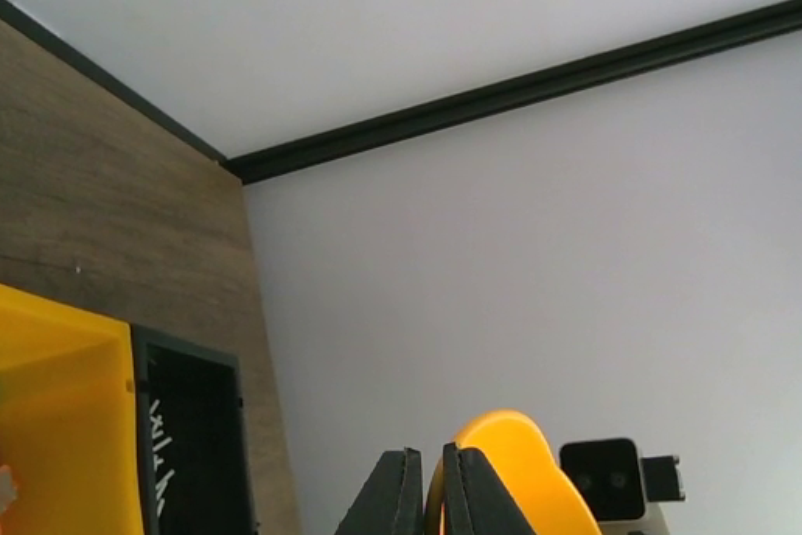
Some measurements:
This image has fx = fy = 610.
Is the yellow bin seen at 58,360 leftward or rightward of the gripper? left
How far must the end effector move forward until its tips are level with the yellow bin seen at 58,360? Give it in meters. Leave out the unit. 0.19
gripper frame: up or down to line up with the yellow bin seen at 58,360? down
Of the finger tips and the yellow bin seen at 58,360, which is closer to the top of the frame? the yellow bin seen at 58,360
